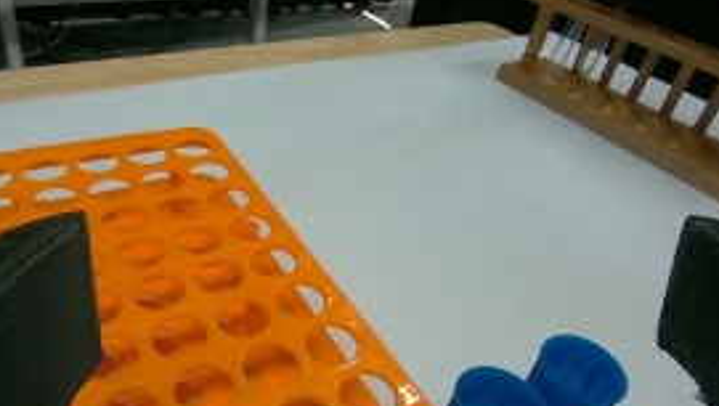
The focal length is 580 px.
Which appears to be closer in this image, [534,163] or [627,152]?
[534,163]

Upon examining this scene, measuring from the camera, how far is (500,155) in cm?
43.0

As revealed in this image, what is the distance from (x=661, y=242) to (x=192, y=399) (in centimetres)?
31.3

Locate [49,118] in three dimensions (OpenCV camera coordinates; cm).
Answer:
(-20.5, -5.6, 36.8)

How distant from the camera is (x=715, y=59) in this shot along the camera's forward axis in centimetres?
41.4

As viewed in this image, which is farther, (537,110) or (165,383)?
(537,110)

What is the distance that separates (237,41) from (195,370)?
2133mm

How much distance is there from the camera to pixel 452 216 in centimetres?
35.5

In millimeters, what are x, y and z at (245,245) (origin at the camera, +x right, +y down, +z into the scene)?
(-45, 17, 225)

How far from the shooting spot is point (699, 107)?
1.892ft

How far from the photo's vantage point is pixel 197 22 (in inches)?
88.11

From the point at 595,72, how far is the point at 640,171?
0.189 meters

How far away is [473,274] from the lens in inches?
12.31

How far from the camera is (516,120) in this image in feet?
1.598

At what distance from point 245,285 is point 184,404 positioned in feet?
0.161

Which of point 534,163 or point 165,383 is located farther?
point 534,163

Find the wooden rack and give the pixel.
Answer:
(664, 104)

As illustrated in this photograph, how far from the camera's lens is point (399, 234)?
33.0 cm
